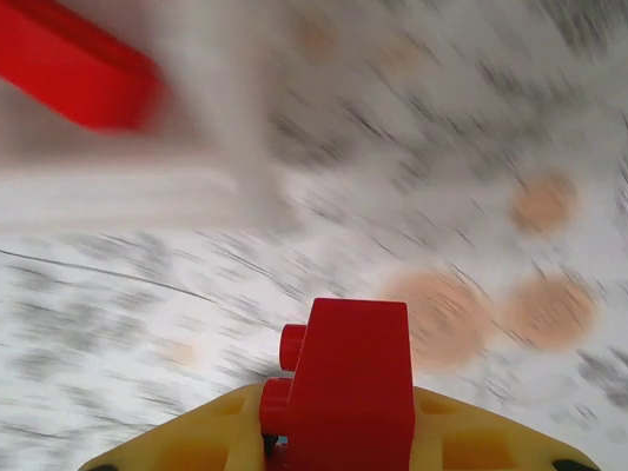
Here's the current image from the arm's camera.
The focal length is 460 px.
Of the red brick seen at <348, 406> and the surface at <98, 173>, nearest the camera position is the red brick seen at <348, 406>.
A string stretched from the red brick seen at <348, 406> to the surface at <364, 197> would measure 10 cm.
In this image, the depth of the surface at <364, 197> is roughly 16 cm.
